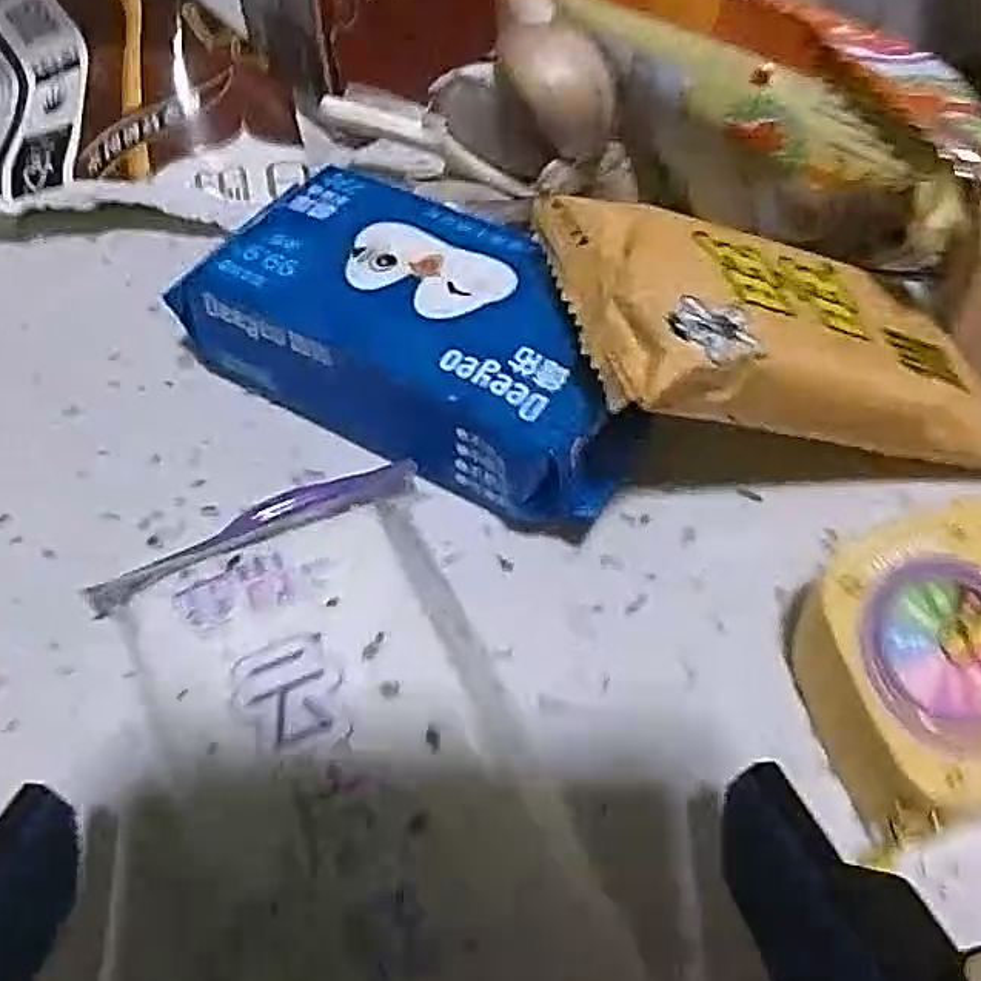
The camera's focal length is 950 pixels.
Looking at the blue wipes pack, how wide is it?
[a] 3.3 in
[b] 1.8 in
b

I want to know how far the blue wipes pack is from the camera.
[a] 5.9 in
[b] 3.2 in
a

